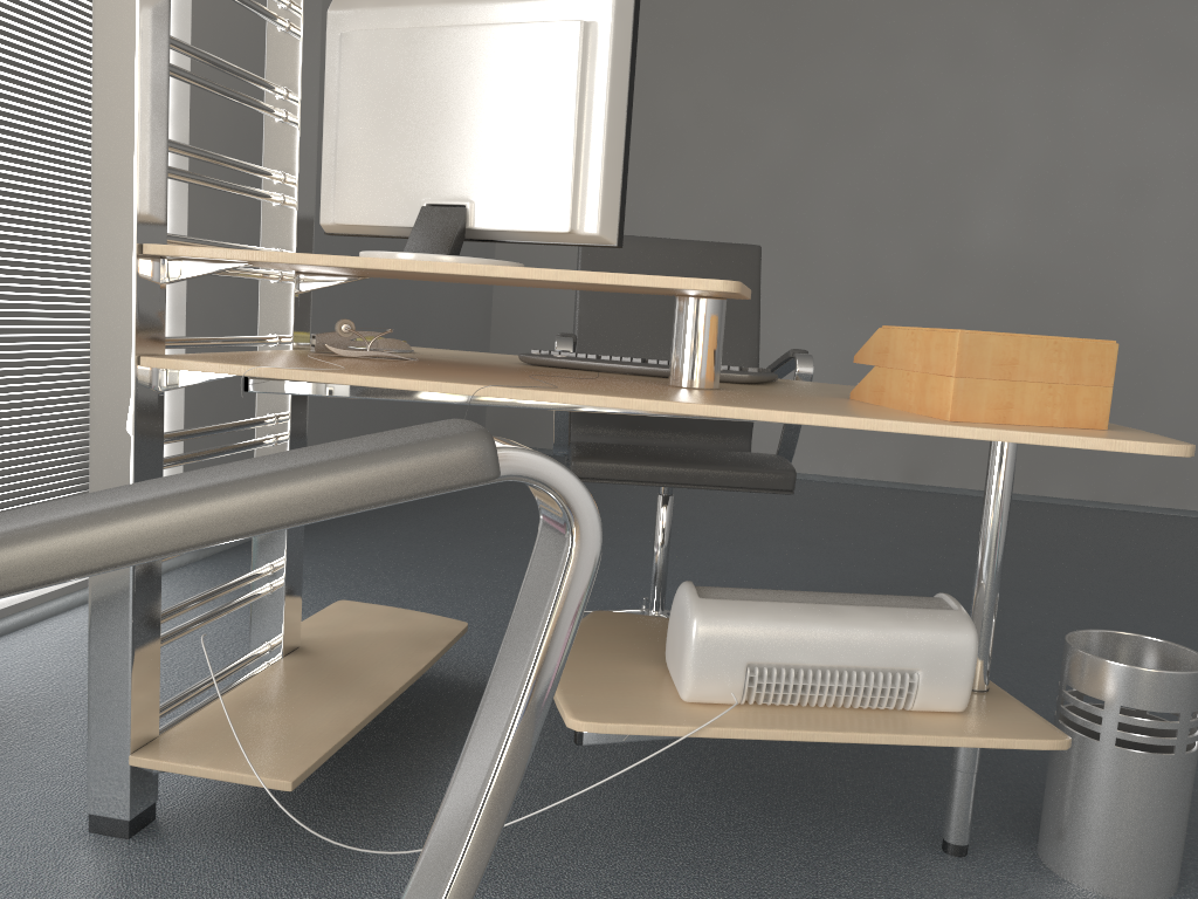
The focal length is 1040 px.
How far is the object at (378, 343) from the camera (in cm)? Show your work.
Opposite edges: (351, 345), (412, 350)
Real size ≈ 12.5 cm
Size in the image = √((412 − 351)² + (350 − 345)²) = 61 px
Distance = focal length × real size ÷ size in the image = 1040 × 12.5 ÷ 61 = 213.1 cm
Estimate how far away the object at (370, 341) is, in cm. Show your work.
Opposite edges: (316, 335), (413, 358)
Real size ≈ 17.4 cm
Size in the image = √((413 − 316)² + (358 − 335)²) = 100 px
Distance = focal length × real size ÷ size in the image = 1040 × 17.4 ÷ 100 = 181.0 cm
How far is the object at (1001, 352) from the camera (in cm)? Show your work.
Opposite edges: (861, 347), (1116, 365)
Real size ≈ 36.3 cm
Size in the image = √((1116 − 861)² + (365 − 347)²) = 256 px
Distance = focal length × real size ÷ size in the image = 1040 × 36.3 ÷ 256 = 147.5 cm
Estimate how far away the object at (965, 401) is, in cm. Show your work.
Opposite edges: (853, 388), (1108, 411)
Real size ≈ 36.6 cm
Size in the image = √((1108 − 853)² + (411 − 388)²) = 256 px
Distance = focal length × real size ÷ size in the image = 1040 × 36.6 ÷ 256 = 148.7 cm
